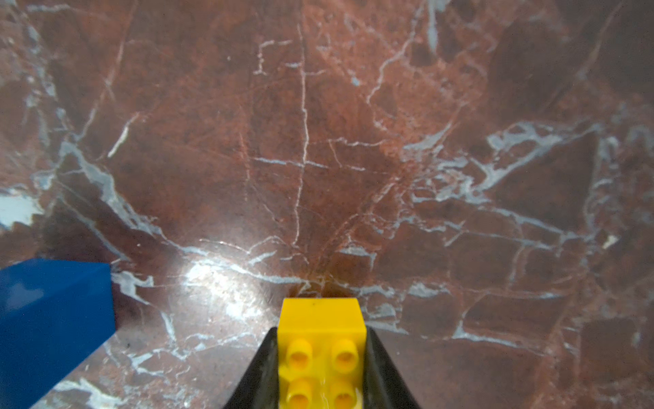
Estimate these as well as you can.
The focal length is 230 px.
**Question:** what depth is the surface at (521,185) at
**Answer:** 0.095 metres

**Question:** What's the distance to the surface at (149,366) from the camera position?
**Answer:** 0.107 metres

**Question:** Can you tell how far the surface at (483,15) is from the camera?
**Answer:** 0.083 metres

